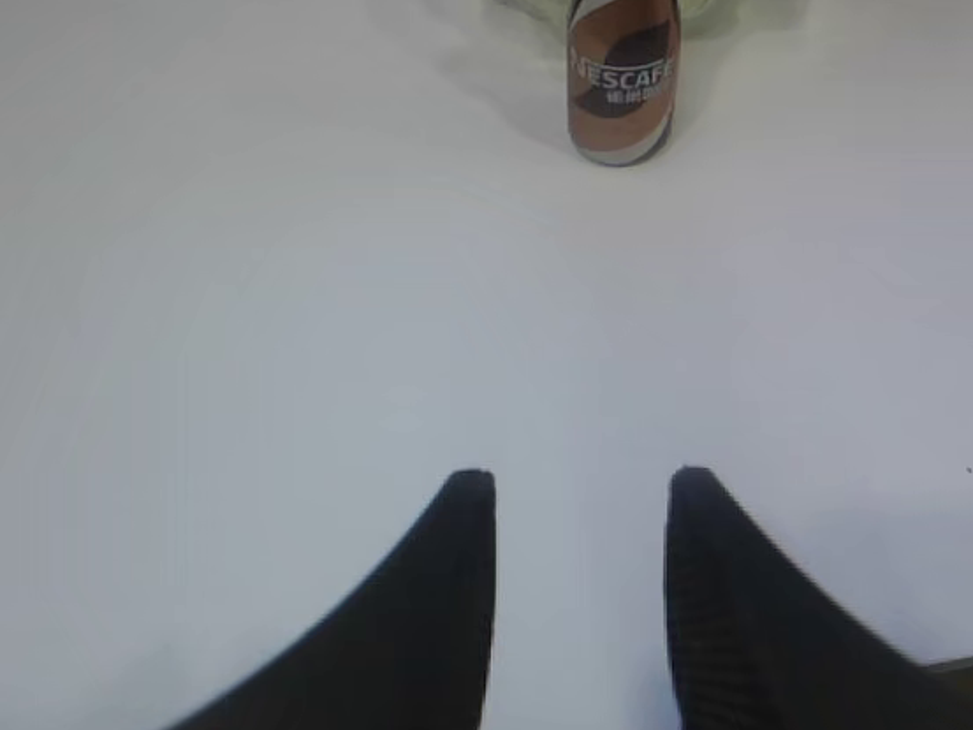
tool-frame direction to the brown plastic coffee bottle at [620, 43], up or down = up
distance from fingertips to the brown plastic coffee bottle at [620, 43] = 0.329 meters
